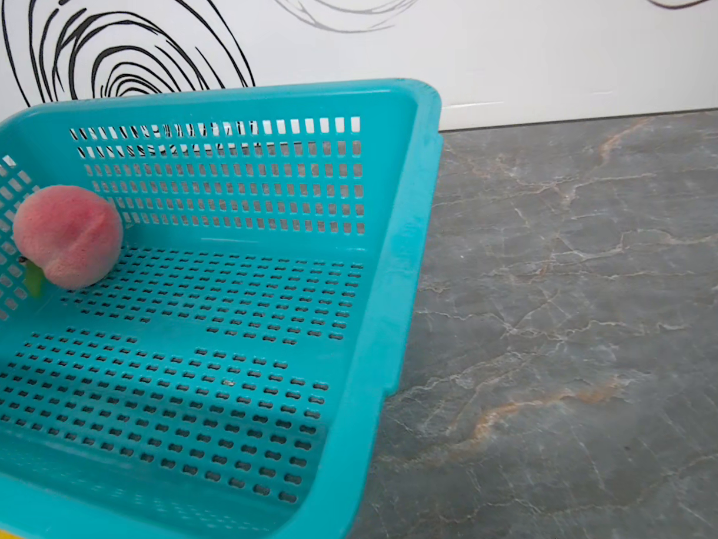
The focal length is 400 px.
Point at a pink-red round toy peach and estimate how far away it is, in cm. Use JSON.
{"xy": [65, 224], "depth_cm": 29.8}
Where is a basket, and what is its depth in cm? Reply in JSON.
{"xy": [143, 418], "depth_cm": 25.3}
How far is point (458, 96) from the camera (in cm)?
41.3
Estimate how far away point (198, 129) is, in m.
0.293
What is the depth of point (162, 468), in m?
0.230
